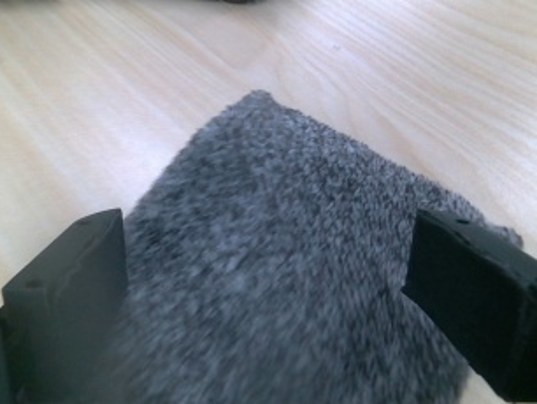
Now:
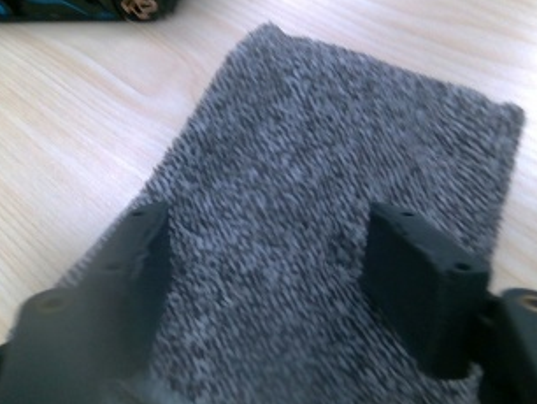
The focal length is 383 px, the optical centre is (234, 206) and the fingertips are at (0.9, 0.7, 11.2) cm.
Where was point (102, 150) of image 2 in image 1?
[193, 110]
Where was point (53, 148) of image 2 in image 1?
[149, 103]
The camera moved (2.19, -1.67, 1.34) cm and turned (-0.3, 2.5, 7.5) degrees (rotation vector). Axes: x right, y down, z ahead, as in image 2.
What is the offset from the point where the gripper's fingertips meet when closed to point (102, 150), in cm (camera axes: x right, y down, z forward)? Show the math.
Match in image 1: (193, 110)
Lens distortion: small
With the camera's turn undone = (193, 110) rotated by (0.3, -2.5, -7.5) degrees = (164, 115)
Disparity in x = 164 - 102 = 62 px
Pixels from centre = 164 - 234 = -70 px
Depth = (focal length · move right - pixels from centre · move ahead) / disparity = (383 · 2.19 - (-70) · 1.34) / 62 = (838.77 - (-93.8)) / 62 = 932.57 / 62 = 15.0 cm
Right of the camera = (x - centre x) · depth / focal length = (102 - 234) · 15.0 / 383 = -5.2 cm
Down from the camera = (y - centre y) · depth / focal length = (150 - 206) · 15.0 / 383 = -2.2 cm
From the fingertips = (right, down, depth) - fingertips = (-5.2, -2.2, 15.0) - (0.9, 0.7, 11.2) = (-6.1, -2.9, 3.8) cm
Between the fingers? no
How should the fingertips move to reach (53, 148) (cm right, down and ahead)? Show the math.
Match in image 1: (149, 103)
Lens distortion: small
With the camera's turn undone = (149, 103) rotated by (0.3, -2.5, -7.5) degrees = (118, 113)
Disparity in x = 118 - 53 = 65 px
Pixels from centre = 118 - 234 = -116 px
Depth = (focal length · move right - pixels from centre · move ahead) / disparity = (383 · 2.19 - (-116) · 1.34) / 65 = (838.77 - (-155.44)) / 65 = 994.21 / 65 = 15.3 cm
Right of the camera = (x - centre x) · depth / focal length = (53 - 234) · 15.3 / 383 = -7.2 cm
Down from the camera = (y - centre y) · depth / focal length = (148 - 206) · 15.3 / 383 = -2.3 cm
From the fingertips = (right, down, depth) - fingertips = (-7.2, -2.3, 15.3) - (0.9, 0.7, 11.2) = (-8.1, -3.0, 4.1) cm
Between the fingers? no
